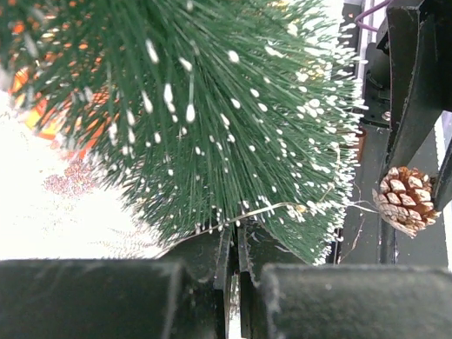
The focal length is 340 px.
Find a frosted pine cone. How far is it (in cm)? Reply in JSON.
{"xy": [402, 198], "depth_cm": 20.9}
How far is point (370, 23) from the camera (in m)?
0.66
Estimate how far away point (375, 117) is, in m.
0.50
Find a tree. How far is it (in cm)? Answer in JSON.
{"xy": [137, 61], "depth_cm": 8.5}
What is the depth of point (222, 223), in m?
0.11
